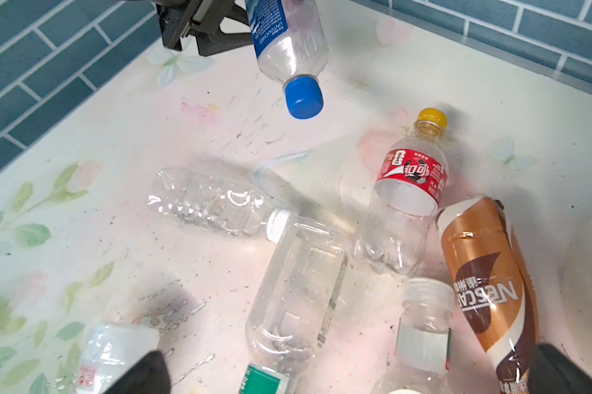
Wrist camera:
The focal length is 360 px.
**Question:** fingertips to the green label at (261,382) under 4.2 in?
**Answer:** no

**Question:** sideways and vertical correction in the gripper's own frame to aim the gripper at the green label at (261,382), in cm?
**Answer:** 6.0 cm left / 17.4 cm down

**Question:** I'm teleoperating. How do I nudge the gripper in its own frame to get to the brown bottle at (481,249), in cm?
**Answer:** 10.9 cm right / 9.8 cm down / 16.0 cm forward

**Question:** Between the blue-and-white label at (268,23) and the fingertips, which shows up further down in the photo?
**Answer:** the fingertips

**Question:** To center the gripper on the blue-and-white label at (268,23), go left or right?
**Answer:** left

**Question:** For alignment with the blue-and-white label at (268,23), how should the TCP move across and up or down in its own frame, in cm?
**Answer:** 5.4 cm left / 4.9 cm up

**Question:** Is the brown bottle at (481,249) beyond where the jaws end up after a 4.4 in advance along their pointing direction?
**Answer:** yes

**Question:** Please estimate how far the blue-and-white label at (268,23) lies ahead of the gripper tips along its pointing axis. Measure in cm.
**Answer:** 22.8 cm

